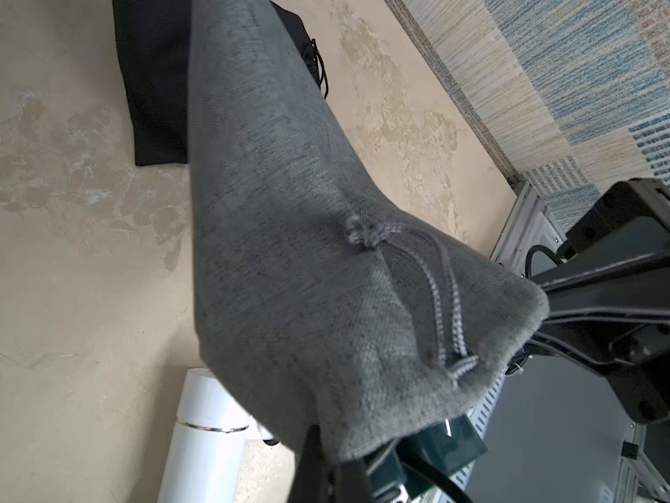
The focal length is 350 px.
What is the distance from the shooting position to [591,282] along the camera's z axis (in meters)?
0.15

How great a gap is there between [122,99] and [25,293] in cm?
19.8

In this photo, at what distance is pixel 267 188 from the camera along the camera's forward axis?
0.14 m

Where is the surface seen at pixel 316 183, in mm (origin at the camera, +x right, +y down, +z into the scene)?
(-7, -25, 138)

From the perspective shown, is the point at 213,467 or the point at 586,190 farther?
the point at 586,190

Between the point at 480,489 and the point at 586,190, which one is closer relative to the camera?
the point at 480,489

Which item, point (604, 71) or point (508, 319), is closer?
point (508, 319)

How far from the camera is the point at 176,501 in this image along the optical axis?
289mm

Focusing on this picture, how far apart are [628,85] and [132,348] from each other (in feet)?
2.38

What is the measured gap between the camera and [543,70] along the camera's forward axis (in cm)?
56.2

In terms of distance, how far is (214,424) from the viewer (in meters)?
0.30

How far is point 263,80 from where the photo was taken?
14.7 cm

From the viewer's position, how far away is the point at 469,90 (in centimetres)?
65.7

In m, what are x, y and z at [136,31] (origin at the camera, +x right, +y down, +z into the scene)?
(-0.174, -0.181, 0.304)

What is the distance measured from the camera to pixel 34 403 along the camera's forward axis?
293 millimetres

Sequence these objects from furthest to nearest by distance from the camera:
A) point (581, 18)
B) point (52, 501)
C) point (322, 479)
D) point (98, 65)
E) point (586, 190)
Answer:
point (586, 190), point (581, 18), point (98, 65), point (52, 501), point (322, 479)

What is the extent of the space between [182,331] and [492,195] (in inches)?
22.18

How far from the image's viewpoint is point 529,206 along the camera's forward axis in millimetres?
690

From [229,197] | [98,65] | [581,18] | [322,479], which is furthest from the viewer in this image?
[581,18]

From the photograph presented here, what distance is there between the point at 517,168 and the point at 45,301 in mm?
766

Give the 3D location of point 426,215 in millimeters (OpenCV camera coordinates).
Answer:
(145, -55, 553)

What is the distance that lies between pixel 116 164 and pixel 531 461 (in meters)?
0.71
